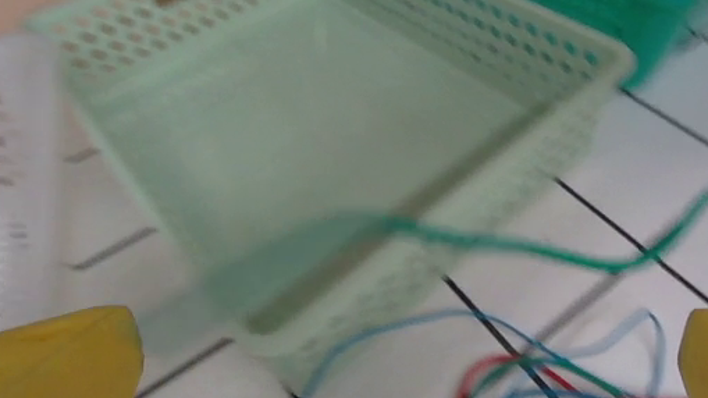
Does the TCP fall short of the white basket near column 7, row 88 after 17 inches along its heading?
no
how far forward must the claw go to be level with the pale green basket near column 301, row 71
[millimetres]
About 353 millimetres, forward only.
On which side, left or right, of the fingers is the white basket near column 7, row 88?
It's left for the white basket near column 7, row 88.
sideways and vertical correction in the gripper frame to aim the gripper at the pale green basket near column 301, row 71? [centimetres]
Go 8.5 centimetres left and 8.1 centimetres down.
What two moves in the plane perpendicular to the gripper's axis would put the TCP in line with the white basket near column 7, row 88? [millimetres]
Move the gripper 247 millimetres left and 52 millimetres down.
